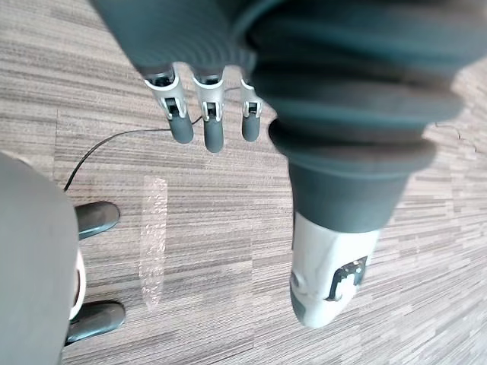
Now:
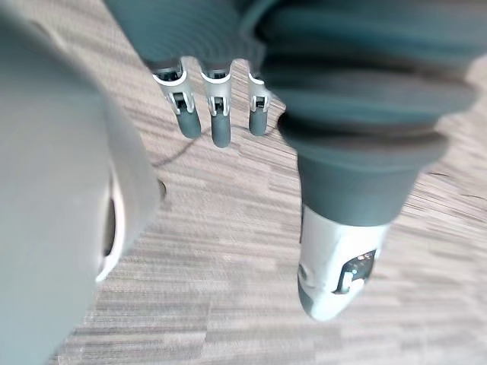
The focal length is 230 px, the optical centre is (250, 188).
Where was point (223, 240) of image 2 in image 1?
[253, 183]
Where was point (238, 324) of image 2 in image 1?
[279, 249]
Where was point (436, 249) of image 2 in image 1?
hidden
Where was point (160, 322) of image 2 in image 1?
[220, 255]
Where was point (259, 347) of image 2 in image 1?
hidden
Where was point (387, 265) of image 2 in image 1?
hidden
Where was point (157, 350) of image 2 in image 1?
[222, 276]
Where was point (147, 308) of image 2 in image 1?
[207, 246]
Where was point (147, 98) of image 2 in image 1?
hidden
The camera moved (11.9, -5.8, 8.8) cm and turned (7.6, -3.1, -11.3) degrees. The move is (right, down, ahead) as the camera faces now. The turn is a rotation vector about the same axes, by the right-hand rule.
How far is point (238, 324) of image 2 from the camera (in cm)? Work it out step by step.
Same point in image 1: (279, 249)
Lens distortion: small
With the camera's turn undone = (279, 249) rotated by (-7.6, 3.1, 11.3) degrees = (277, 290)
Parallax in x = 277 - 238 = 39 px
Pixels from centre = 277 - 250 = 27 px
Depth = (focal length * move right - pixels from centre * move ahead) / parallax = (230 * 11.9 - 27 * 8.8) / 39 = (2737 - 237.6) / 39 = 2499.4 / 39 = 64.1 cm
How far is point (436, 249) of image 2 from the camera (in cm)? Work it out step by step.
Same point in image 1: hidden, so can't triangulate
Depth ~ 113.2 cm
